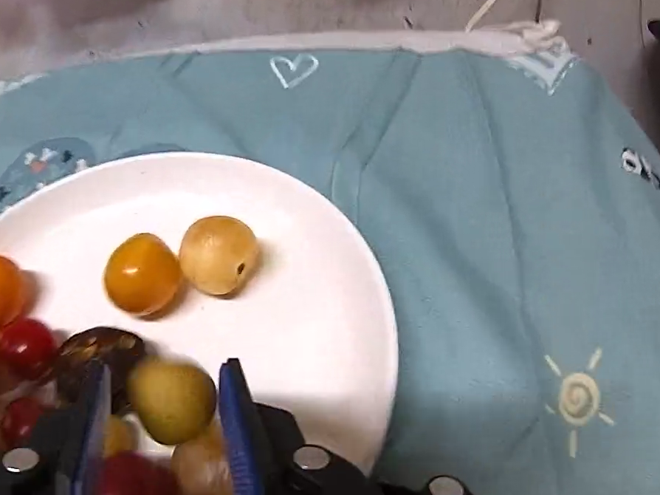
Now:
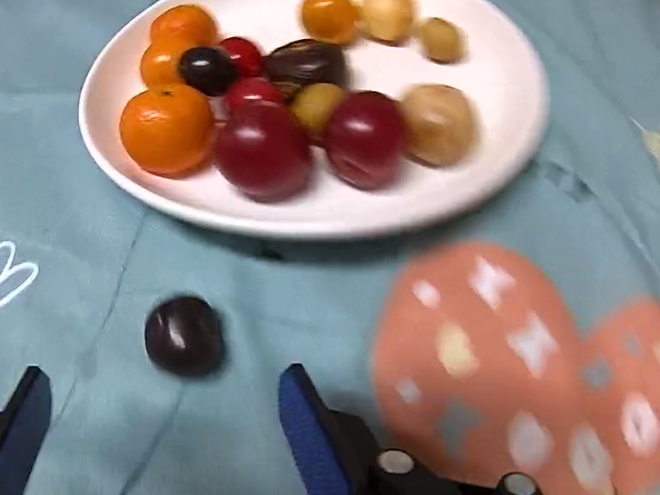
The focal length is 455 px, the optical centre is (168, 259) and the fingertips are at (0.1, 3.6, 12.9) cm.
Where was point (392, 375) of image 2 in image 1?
out of view
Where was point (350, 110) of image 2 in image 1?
[101, 487]
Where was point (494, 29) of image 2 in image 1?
[351, 264]
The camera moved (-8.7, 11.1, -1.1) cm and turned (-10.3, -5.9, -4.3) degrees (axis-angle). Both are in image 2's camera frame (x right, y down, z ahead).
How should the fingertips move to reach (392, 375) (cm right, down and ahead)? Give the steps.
Match in image 1: out of view, so can't triangulate
Depth: about 14.3 cm
Right of the camera: about 7.9 cm
Down from the camera: about 4.1 cm
Offset = (right, down, depth) - fingertips = (7.9, 4.1, 14.3) - (0.1, 3.6, 12.9) = (7.8, 0.5, 1.4) cm
Between the fingers? no
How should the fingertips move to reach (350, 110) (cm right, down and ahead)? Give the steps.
Match in image 1: (101, 487)
Lens distortion: too large to triangulate
Depth: about 16.3 cm
Right of the camera: about 7.2 cm
Down from the camera: about -5.9 cm
Offset = (right, down, depth) - fingertips = (7.2, -5.9, 16.3) - (0.1, 3.6, 12.9) = (7.1, -9.5, 3.4) cm
Between the fingers? no
